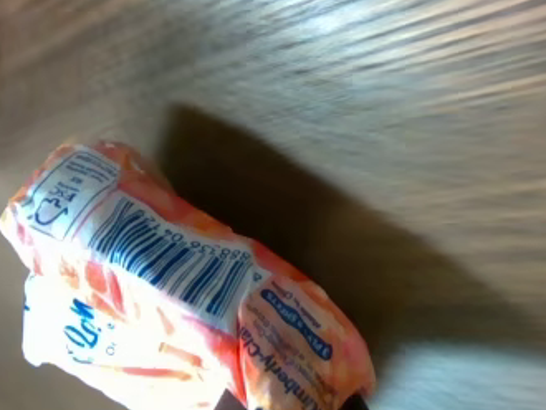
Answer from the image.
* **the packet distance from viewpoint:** 8.6 cm
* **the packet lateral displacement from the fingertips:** 2.0 cm left
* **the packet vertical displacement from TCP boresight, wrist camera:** 2.1 cm up
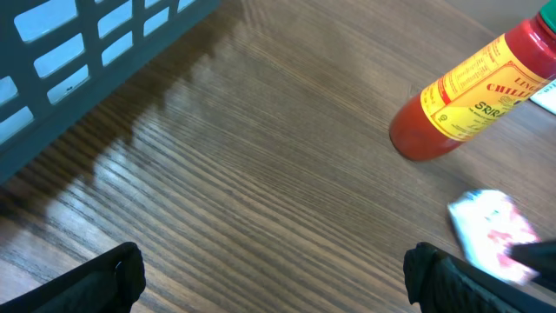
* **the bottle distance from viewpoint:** 21.0 cm
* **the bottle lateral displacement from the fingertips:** 14.6 cm right
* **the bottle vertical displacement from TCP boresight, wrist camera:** 3.0 cm up
